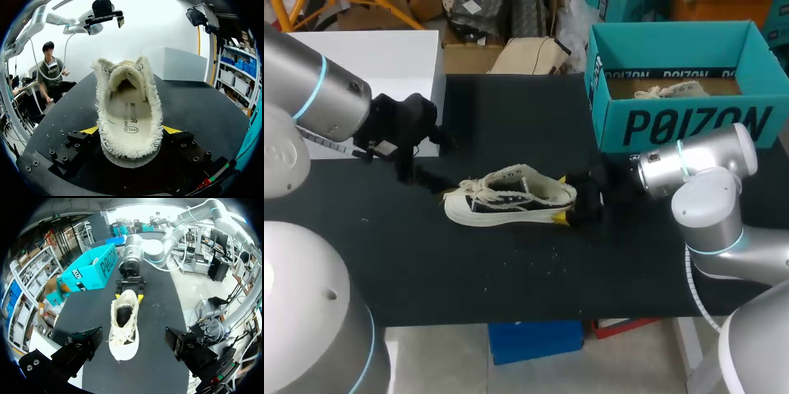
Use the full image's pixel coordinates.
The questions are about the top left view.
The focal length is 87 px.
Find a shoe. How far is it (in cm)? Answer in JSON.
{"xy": [128, 102], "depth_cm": 14.7}
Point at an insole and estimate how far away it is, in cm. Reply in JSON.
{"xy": [130, 122], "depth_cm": 10.9}
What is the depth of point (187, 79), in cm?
35.4
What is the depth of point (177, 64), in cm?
31.4
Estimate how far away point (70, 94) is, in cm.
24.4
